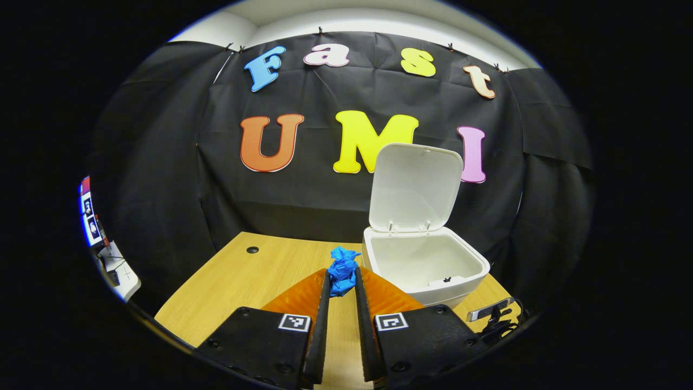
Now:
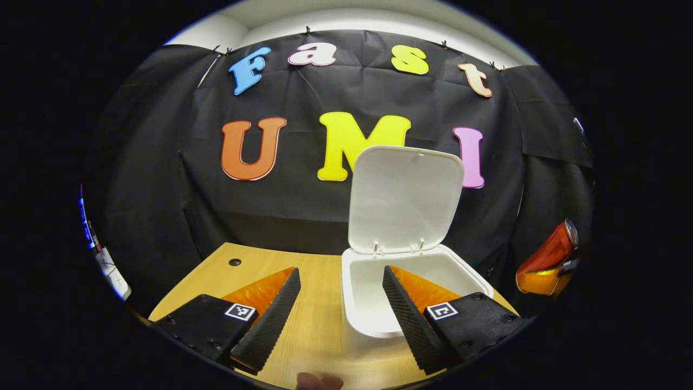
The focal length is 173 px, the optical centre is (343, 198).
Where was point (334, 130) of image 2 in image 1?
[349, 127]
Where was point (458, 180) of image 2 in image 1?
[458, 174]
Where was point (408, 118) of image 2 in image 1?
[416, 117]
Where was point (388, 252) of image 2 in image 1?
[400, 231]
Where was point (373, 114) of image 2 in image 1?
[385, 113]
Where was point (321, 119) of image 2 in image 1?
[337, 117]
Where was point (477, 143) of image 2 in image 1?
[480, 141]
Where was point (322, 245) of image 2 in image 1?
[336, 233]
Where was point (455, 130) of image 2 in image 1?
[459, 129]
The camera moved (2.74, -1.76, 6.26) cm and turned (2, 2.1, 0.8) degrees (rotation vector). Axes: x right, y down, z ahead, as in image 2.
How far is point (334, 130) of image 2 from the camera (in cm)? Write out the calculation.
Match in image 1: (349, 127)
Lens distortion: too large to triangulate
Depth: about 58.2 cm
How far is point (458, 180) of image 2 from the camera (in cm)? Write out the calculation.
Match in image 1: (458, 174)
Lens distortion: too large to triangulate
Depth: about 24.6 cm
